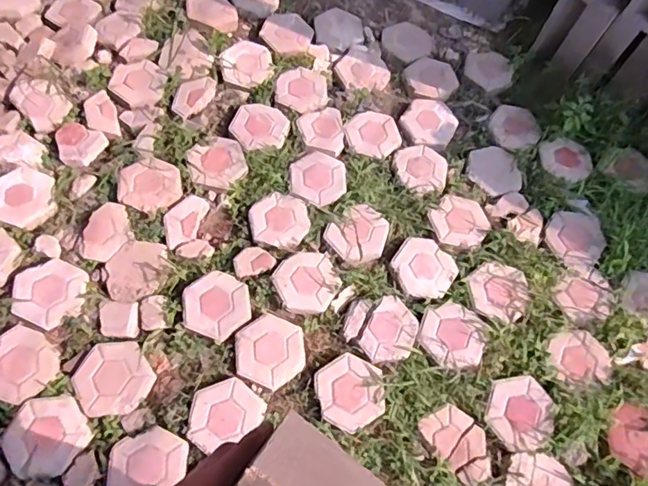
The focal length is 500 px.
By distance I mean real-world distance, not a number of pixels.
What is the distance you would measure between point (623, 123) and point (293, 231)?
119.1 cm

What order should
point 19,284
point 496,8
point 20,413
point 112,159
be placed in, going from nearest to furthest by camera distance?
point 20,413
point 19,284
point 112,159
point 496,8

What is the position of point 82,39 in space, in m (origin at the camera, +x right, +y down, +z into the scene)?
(-0.919, -0.771, 1.913)

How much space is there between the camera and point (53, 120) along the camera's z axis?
175.2 centimetres

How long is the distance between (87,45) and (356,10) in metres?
1.072

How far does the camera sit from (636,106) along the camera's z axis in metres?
1.697

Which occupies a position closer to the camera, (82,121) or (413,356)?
(413,356)

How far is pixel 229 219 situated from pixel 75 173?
0.533 meters

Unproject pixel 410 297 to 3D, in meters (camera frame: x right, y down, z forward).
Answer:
(0.272, 0.172, 1.586)

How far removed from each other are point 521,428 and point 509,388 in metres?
0.109

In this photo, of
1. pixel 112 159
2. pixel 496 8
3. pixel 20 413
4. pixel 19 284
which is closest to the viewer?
pixel 20 413

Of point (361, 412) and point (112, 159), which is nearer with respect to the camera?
point (361, 412)

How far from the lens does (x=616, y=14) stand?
1.634 meters

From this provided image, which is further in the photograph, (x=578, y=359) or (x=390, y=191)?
(x=390, y=191)

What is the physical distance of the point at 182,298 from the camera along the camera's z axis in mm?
1533

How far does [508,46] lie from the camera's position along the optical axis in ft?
6.647

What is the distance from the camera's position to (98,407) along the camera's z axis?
1.389 meters

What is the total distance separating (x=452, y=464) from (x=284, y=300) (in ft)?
2.180

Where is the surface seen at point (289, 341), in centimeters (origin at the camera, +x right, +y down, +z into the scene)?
(-10.2, 29.3, 148.9)

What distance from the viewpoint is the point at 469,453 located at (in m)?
1.391

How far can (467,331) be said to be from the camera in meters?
1.522

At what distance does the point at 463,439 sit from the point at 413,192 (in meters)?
0.799

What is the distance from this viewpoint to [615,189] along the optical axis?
1.689 metres
